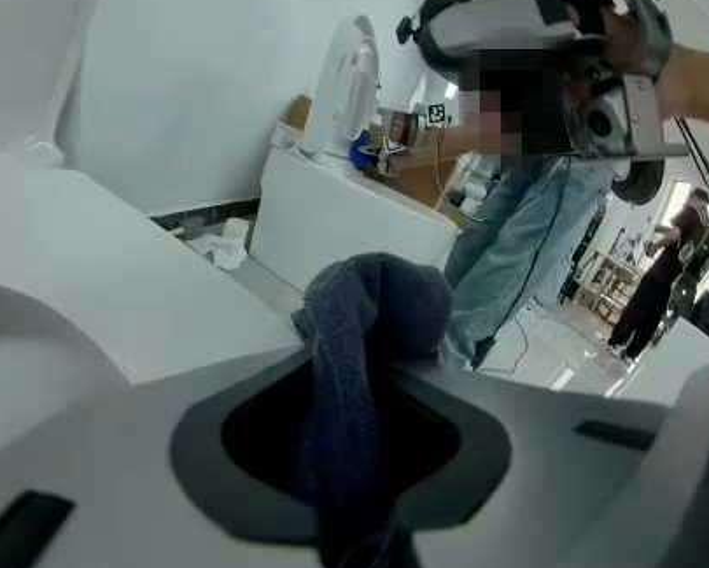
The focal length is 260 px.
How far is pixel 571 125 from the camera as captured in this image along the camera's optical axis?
0.134 meters

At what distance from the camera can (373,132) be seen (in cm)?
99.7

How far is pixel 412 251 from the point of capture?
2.551 feet

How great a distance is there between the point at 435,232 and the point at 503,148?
62.7cm

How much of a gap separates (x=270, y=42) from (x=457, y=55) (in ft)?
3.257

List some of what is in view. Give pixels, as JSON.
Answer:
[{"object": "cloth", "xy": [361, 391]}]

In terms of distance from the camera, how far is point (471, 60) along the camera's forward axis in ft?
0.337

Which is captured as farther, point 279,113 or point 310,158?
point 279,113

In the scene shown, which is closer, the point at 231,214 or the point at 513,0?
the point at 513,0

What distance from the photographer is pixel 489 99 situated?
0.134 meters

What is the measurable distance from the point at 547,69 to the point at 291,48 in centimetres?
110.9

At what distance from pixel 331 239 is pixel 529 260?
0.625m

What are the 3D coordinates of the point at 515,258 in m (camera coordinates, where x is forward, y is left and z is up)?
(0.770, -0.504, 0.061)

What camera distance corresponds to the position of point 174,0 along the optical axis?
0.301 m

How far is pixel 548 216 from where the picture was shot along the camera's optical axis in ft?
2.377

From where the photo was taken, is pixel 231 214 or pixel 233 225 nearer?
pixel 233 225

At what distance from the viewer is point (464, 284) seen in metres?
0.863

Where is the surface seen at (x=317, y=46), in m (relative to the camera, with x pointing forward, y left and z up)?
(0.911, 0.157, 1.101)
